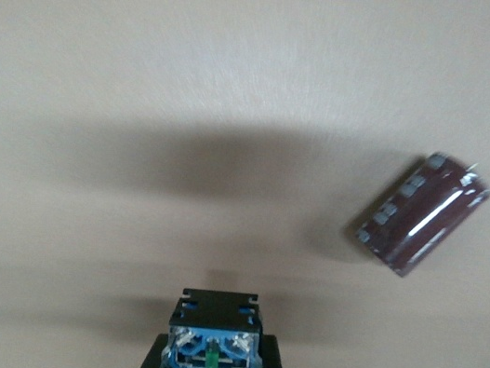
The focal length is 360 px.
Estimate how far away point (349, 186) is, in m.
0.173
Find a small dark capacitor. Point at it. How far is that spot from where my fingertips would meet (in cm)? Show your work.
Where the fingertips would meet: pixel (218, 356), depth ≈ 16.4 cm
Small dark capacitor: pixel (443, 191), depth ≈ 14.9 cm
Ahead = object depth - fingertip depth = 14.9 - 16.4 = -1.5 cm
Right of the fingertips ≈ 9.4 cm
Down from the fingertips ≈ -7.4 cm
Distance = sqrt(ahead^2 + right^2 + down^2) = sqrt((-1.5)^2 + 9.4^2 + (-7.4)^2) = 12.1 cm
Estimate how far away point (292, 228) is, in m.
0.179
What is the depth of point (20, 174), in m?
0.175
